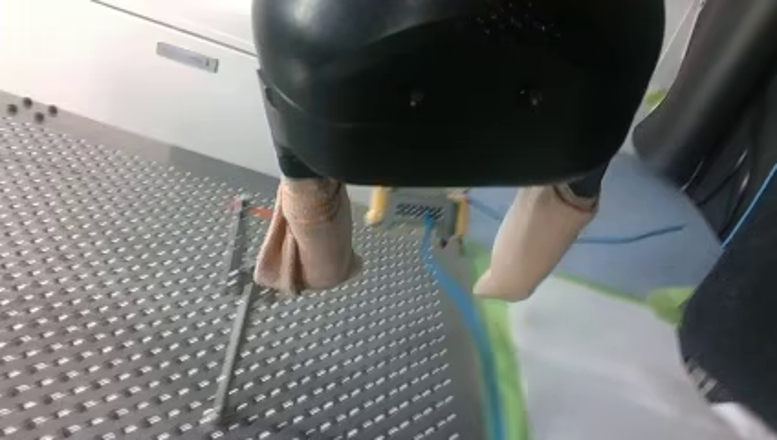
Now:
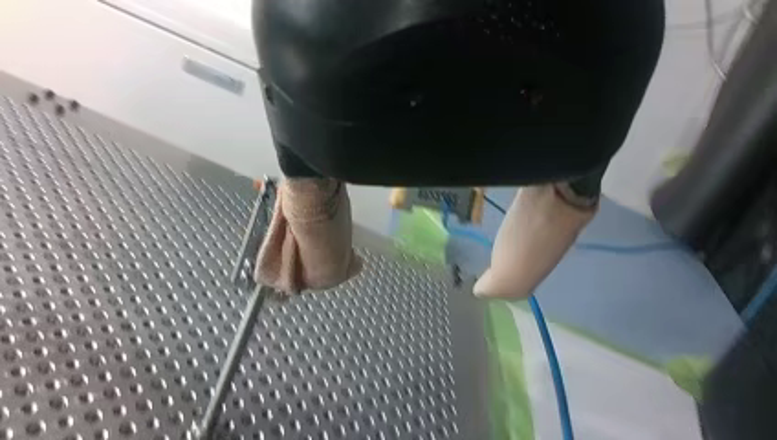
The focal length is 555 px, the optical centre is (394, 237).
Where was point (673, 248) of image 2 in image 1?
[656, 182]
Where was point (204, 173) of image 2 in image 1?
[188, 165]
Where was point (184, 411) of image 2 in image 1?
[194, 400]
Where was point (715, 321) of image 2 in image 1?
[698, 251]
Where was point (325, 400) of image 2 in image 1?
[322, 373]
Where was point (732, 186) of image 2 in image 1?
[709, 115]
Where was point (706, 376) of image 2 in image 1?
[686, 301]
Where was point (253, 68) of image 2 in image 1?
[225, 46]
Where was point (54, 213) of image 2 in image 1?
[48, 227]
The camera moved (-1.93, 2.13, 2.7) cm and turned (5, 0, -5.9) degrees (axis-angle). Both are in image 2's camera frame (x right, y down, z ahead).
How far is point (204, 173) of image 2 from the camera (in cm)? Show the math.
In image 1: (188, 165)
Lens distortion: small
Corrected for the turn = (188, 165) rotated by (-5, 0, 5.9) degrees = (196, 193)
Disparity in y = 193 − 173 = 20 px
Pixels from centre = 193 − 237 = -44 px
Depth = (focal length × move down − pixels from centre × move ahead) ÷ disparity = (555 × 2.13 − (-44) × 2.7) ÷ 20 = (1182.15 − (-118.8)) ÷ 20 = 1300.95 ÷ 20 = 65.0 cm
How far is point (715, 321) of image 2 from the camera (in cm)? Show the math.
In image 1: (698, 251)
Lens distortion: small
Corrected for the turn = (698, 251) rotated by (-5, 0, 5.9) degrees = (695, 331)
Disparity in x = 695 − 715 = -20 px
Pixels from centre = 695 − 394 = 301 px
Depth = (focal length × move right − pixels from centre × move ahead) ÷ disparity = (555 × (-1.93) − 301 × 2.7) ÷ (-20) = (-1071.15 − 812.7) ÷ (-20) = -1883.85 ÷ (-20) = 94.2 cm
